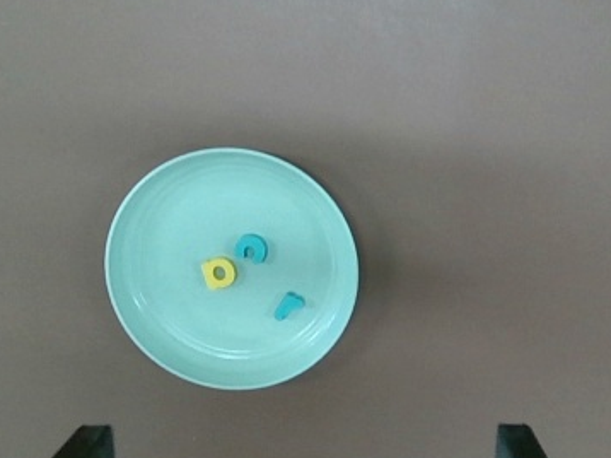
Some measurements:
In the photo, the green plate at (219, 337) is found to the left of the gripper.
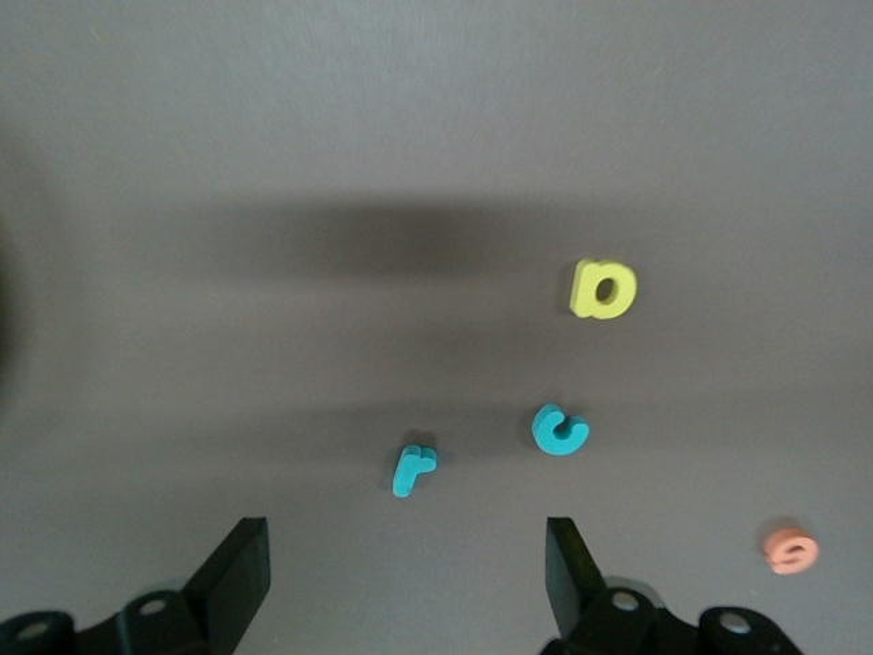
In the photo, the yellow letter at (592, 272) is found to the right of the gripper.
